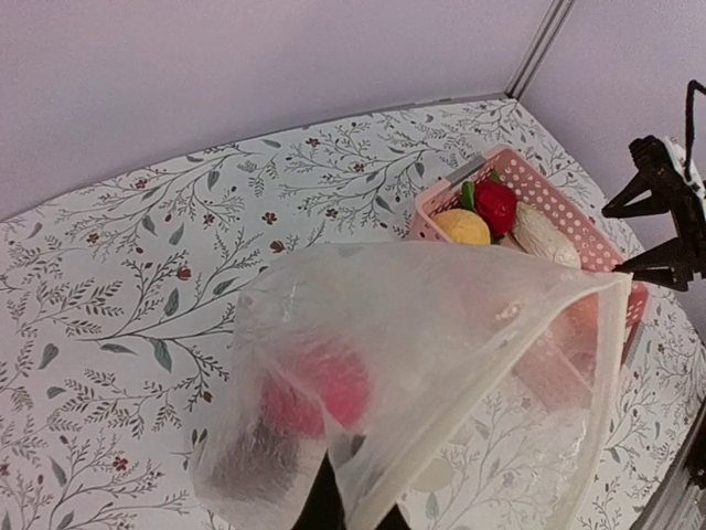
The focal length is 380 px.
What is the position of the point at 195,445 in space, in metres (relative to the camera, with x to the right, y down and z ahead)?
(-0.135, 0.163, 0.286)

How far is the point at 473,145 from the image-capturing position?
1.896 feet

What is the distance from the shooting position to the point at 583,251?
441mm

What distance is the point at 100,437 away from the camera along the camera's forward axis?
266 millimetres

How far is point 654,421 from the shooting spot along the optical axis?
37.8 cm

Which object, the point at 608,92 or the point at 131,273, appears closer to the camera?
the point at 131,273

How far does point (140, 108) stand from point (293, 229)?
236mm

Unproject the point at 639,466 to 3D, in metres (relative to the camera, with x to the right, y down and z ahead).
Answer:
(0.380, 0.270, 0.340)

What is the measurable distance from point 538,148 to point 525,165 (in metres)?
0.23

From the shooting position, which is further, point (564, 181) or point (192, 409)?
point (564, 181)

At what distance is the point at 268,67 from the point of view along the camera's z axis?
42.5cm

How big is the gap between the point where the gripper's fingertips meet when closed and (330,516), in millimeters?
35

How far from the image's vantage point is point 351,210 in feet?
1.49

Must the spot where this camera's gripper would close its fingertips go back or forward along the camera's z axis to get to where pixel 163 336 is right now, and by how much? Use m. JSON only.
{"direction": "forward", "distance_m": 0.236}

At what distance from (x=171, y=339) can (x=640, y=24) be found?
0.86 m

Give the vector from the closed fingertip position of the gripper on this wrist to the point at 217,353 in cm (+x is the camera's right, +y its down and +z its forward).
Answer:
(-12.5, 3.7, 24.0)

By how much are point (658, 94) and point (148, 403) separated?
87.7 cm

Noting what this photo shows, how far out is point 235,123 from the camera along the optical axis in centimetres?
47.2

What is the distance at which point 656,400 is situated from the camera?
0.40 meters

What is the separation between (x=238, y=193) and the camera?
1.426 feet

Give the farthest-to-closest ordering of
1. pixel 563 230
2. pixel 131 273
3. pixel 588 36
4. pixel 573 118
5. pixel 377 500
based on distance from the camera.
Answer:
pixel 573 118, pixel 588 36, pixel 563 230, pixel 131 273, pixel 377 500

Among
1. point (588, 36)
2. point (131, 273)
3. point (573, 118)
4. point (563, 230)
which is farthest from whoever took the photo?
point (573, 118)

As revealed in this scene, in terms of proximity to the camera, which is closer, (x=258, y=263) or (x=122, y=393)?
(x=122, y=393)

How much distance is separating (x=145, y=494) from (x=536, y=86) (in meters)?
0.95

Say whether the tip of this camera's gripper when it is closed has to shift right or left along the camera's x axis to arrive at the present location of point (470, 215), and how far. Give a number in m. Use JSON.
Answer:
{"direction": "right", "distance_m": 0.129}

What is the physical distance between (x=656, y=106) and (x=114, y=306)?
880 millimetres

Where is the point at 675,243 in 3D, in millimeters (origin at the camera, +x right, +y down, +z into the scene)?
(267, -14, 228)
